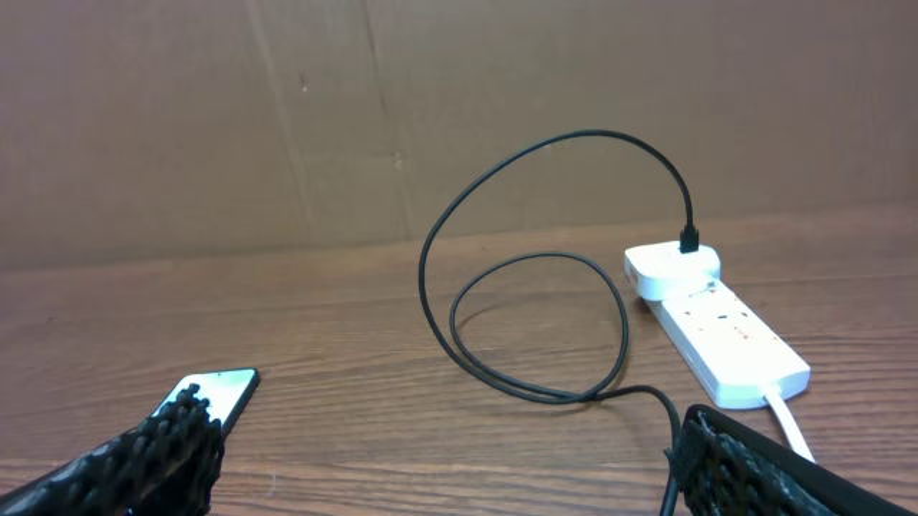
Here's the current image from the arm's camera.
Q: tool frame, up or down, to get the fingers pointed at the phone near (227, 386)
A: Move down.
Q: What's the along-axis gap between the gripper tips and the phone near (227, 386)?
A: 24.4 centimeters forward.
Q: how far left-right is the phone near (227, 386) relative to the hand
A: Just about 19.8 centimeters to the left.
